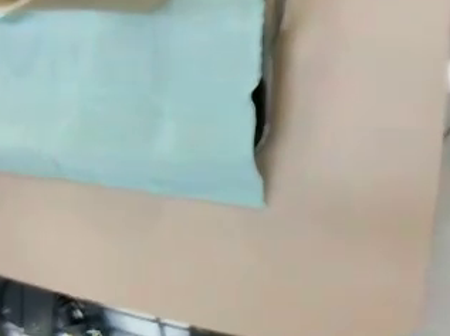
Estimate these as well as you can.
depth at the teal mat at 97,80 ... 43.9 centimetres
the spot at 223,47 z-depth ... 39.0 centimetres
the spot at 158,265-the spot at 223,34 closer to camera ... the spot at 223,34
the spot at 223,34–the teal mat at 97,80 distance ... 12.4 centimetres
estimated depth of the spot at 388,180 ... 37.4 centimetres
